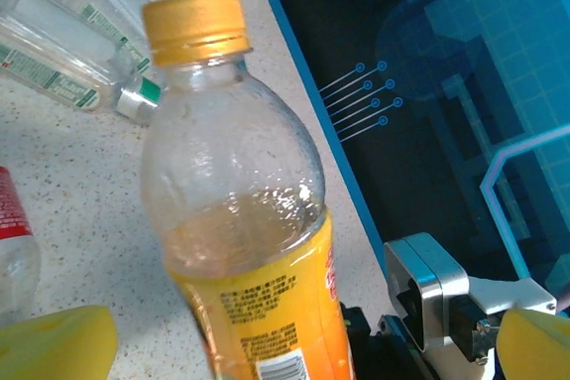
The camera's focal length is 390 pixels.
relative to the green label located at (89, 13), is the yellow-orange bottle left or right in the picture? Right
Does a 0.46 meters forward stroke of the gripper carry the fingertips past the green label? (yes/no) Yes
Judging by the image, which way, down or up, should the green label go to reach the yellow-orange bottle? Down
